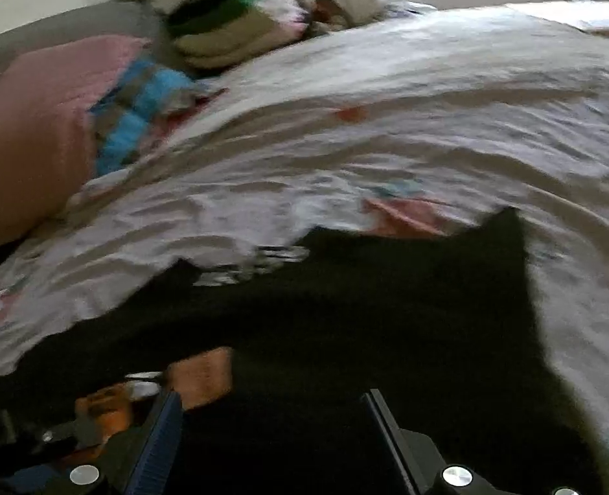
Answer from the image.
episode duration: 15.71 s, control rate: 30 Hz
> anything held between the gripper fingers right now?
Nothing that I can see
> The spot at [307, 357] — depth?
22.5 cm
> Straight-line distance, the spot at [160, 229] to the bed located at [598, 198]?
45.7 cm
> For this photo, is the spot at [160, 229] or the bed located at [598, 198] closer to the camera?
The bed located at [598, 198]
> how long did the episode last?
The episode lasted 15.71 s.
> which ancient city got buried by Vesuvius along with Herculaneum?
Pompeii
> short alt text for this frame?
Blurry wrist-cam view of dark cloth on a bed
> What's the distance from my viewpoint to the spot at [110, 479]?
6.7 cm
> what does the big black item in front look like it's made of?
It looks like it's made of fabric.
